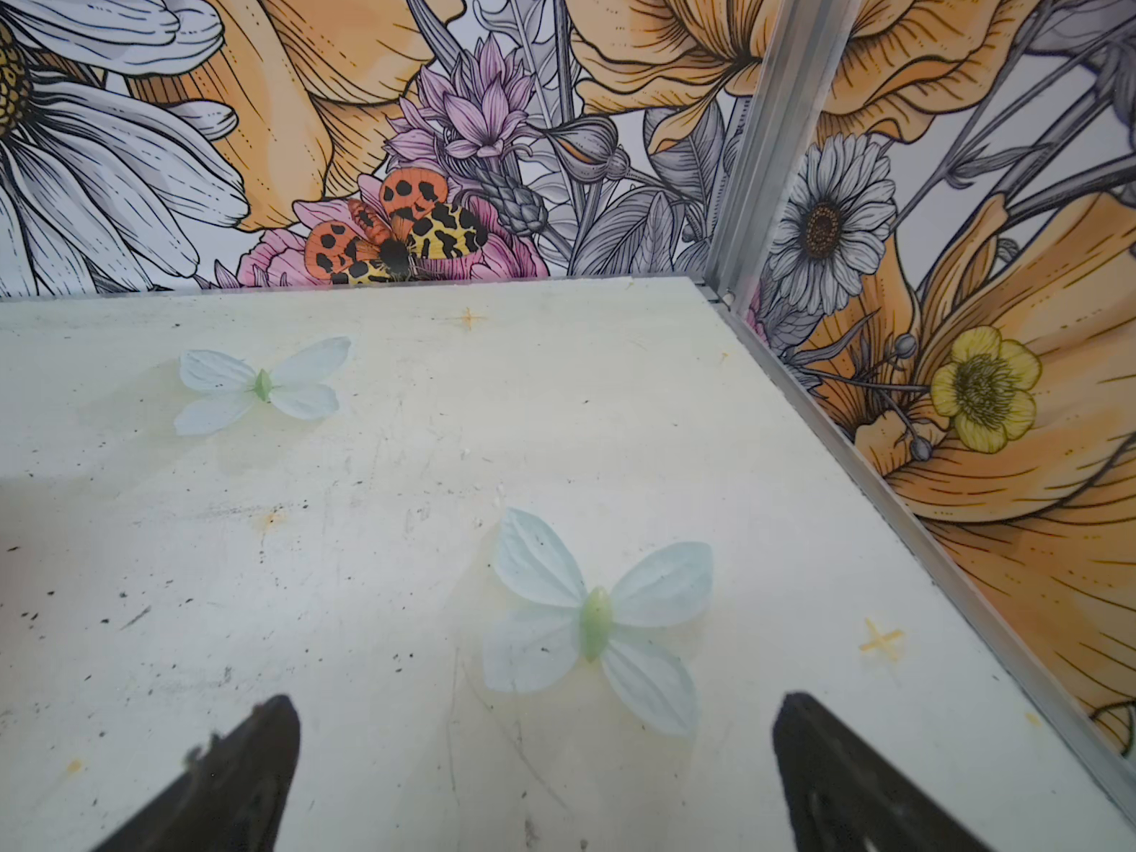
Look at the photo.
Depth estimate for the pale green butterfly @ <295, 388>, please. ~11.8 inches
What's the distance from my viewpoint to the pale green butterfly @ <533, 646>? ~7.8 inches
